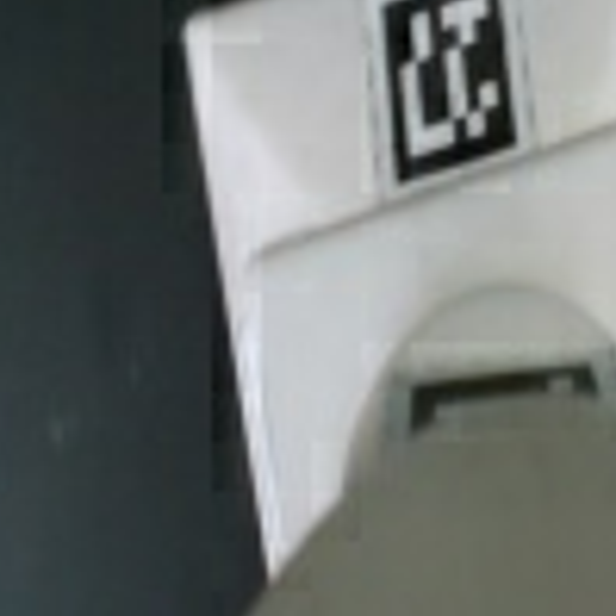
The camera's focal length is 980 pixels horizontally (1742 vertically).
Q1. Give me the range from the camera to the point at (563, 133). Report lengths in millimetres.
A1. 160

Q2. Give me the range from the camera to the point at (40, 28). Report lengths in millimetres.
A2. 184

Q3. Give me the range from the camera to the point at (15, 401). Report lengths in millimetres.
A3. 193

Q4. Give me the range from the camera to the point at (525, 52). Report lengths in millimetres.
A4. 160

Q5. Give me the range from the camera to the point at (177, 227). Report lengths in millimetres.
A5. 186

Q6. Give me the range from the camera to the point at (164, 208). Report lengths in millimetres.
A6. 186

